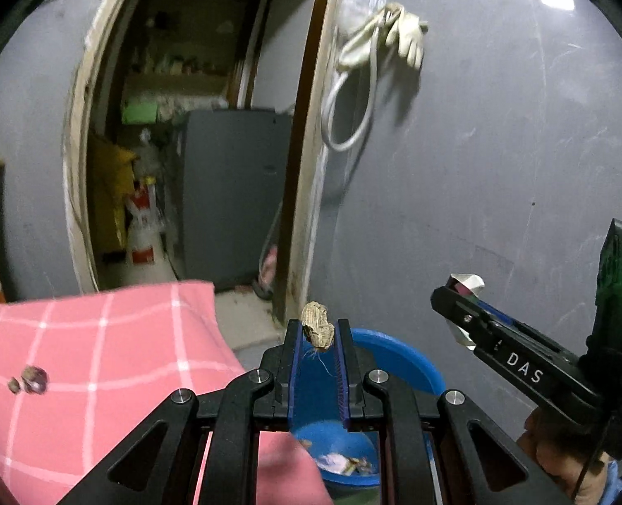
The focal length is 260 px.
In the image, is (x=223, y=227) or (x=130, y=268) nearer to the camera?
(x=223, y=227)

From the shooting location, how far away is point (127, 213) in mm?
1215

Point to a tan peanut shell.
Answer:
(317, 325)

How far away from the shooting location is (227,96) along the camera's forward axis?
155.7 cm

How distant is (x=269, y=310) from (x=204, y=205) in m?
0.551

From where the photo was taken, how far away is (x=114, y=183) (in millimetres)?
1088

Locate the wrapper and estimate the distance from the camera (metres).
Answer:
(467, 284), 0.165 metres

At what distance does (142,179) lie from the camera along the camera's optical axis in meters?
1.273

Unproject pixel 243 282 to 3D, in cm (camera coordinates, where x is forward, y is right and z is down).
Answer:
(123.4, -33.6, 14.6)

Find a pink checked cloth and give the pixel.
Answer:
[87,356]

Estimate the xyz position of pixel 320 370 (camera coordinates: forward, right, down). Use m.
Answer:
(0.422, 0.016, 0.211)

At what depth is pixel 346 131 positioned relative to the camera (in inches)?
30.38

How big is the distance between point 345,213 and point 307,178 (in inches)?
7.14

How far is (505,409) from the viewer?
42.6 cm

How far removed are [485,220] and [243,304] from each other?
1.036 metres

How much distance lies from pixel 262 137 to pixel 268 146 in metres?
0.051

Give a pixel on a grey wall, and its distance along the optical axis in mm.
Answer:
(500, 170), 436 mm

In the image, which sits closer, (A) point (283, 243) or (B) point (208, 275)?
(A) point (283, 243)

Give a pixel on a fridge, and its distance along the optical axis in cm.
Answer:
[231, 191], 102.3 cm

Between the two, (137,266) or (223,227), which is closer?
(223,227)

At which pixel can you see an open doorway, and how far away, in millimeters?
(190, 149), 839 millimeters

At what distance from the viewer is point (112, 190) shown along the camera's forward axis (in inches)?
43.15

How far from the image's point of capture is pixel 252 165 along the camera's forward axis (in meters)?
1.042
